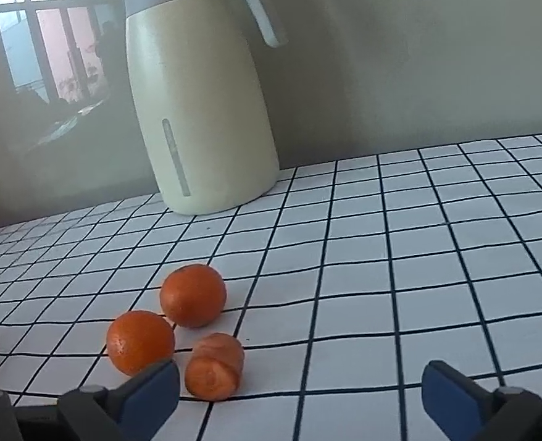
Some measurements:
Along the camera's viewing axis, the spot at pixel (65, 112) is 0.605 m out.
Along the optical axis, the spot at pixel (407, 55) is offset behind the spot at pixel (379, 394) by 0.298 m.
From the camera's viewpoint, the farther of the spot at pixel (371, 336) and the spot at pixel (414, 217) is the spot at pixel (414, 217).
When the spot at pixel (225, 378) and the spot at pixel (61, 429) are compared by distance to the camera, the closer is the spot at pixel (61, 429).
